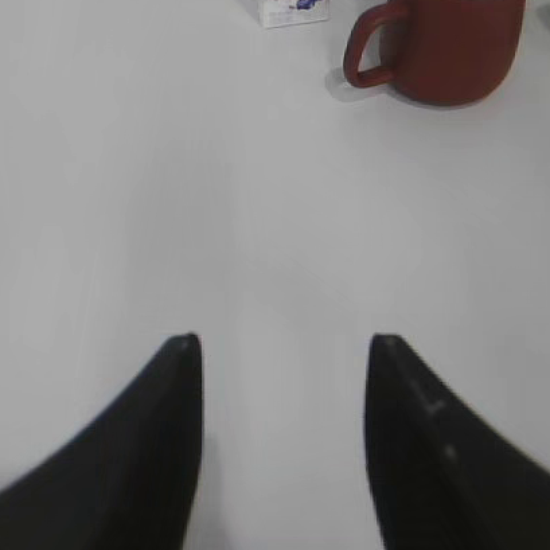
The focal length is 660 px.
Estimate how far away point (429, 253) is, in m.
0.364
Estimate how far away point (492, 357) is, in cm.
32.2
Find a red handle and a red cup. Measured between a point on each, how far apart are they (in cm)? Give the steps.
Red handle: at (389, 12), depth ≈ 41.1 cm
Red cup: at (451, 15), depth ≈ 39.5 cm
Offset in the image plane ≈ 3.4 cm
Depth offset = 41.1 − 39.5 = 1.6 cm
Distance = √(offset in the image plane² + depth offset²) = √(3.4² + 1.6²) = 3.8 cm
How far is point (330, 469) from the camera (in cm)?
28.7
